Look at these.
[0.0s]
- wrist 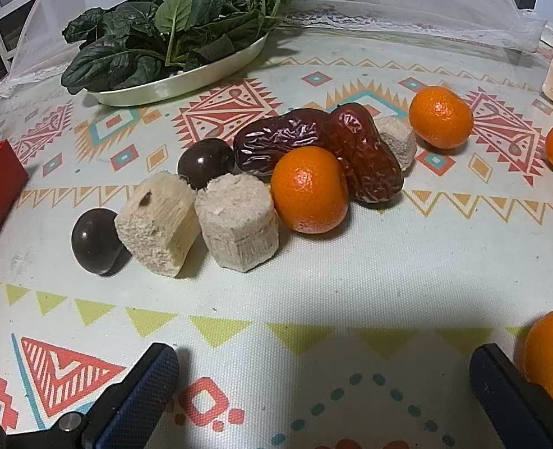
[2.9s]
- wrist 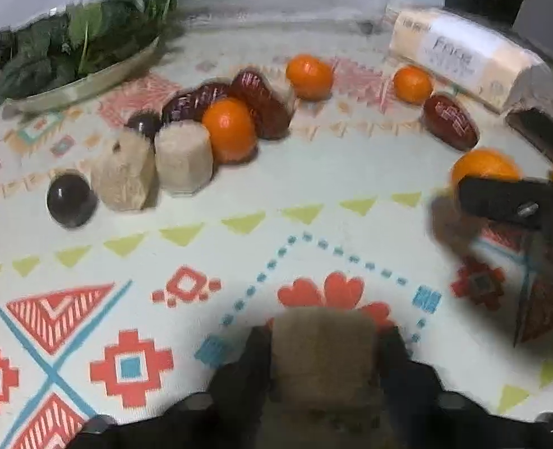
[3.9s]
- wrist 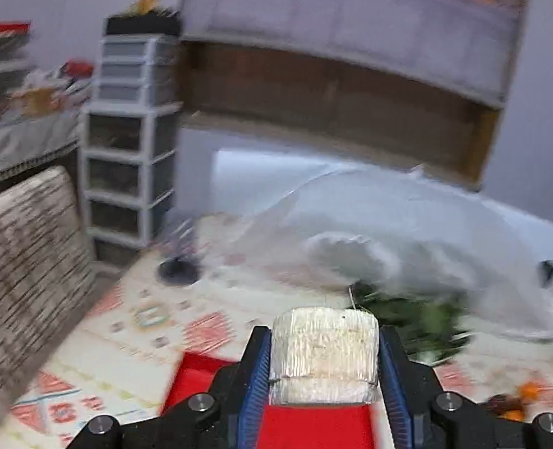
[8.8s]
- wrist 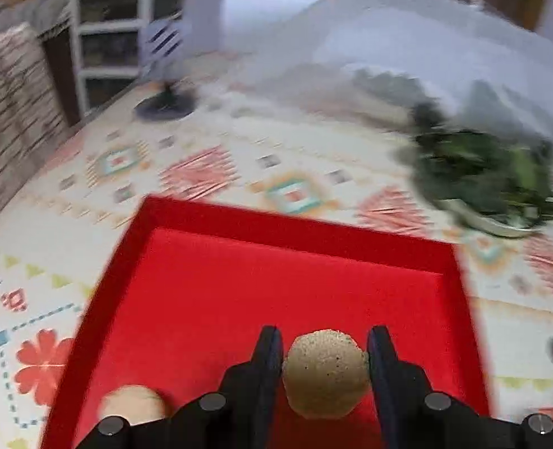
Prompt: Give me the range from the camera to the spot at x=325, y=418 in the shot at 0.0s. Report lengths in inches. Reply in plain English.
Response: Depth: 3.9 inches.

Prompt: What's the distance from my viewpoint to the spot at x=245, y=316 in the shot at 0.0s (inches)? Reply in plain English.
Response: 4.9 inches.

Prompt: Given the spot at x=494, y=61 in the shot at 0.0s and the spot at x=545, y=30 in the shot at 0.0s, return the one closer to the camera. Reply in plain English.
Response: Going with the spot at x=494, y=61 in the shot at 0.0s.

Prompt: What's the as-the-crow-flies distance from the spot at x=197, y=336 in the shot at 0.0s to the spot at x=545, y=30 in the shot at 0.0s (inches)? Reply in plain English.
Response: About 20.7 inches apart.

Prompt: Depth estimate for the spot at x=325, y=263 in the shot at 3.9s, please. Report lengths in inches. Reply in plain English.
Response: Its depth is about 24.7 inches.

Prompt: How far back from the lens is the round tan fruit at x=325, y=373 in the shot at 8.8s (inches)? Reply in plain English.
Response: Approximately 4.1 inches.

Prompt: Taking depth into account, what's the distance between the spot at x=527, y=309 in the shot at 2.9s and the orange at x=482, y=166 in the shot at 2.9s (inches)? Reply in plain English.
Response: About 3.2 inches, straight-line.

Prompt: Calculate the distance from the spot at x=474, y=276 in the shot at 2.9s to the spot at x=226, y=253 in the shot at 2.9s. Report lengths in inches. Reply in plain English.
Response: Around 4.9 inches.

